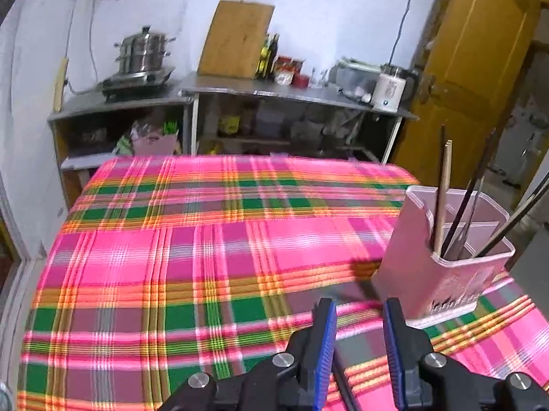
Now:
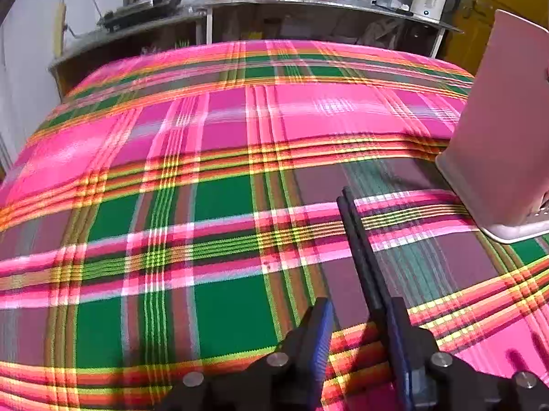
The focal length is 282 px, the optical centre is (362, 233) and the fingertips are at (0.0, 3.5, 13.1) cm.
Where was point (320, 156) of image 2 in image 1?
[300, 283]
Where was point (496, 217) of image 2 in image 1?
[407, 314]
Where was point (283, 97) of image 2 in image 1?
[272, 232]
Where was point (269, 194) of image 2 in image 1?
[274, 308]
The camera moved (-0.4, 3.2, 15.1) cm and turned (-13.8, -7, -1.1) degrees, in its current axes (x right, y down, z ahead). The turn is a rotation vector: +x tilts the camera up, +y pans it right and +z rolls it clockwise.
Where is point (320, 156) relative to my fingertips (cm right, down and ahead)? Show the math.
In image 1: (300, 283)
Lens distortion: too large to triangulate
Depth by eye ≈ 19.4 cm
Right of the camera ≈ -3.0 cm
Down from the camera ≈ -5.5 cm
From the fingertips = (right, down, depth) − fingertips = (-3.0, -5.5, 19.4) − (0.0, 3.5, 13.1) = (-3.0, -9.0, 6.3) cm
Between the fingers? no
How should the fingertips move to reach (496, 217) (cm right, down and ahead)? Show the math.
In image 1: (407, 314)
Lens distortion: too large to triangulate
Depth by eye ≈ 17.9 cm
Right of the camera ≈ 9.3 cm
Down from the camera ≈ -1.1 cm
From the fingertips = (right, down, depth) − fingertips = (9.3, -1.1, 17.9) − (0.0, 3.5, 13.1) = (9.3, -4.6, 4.8) cm
Between the fingers? no
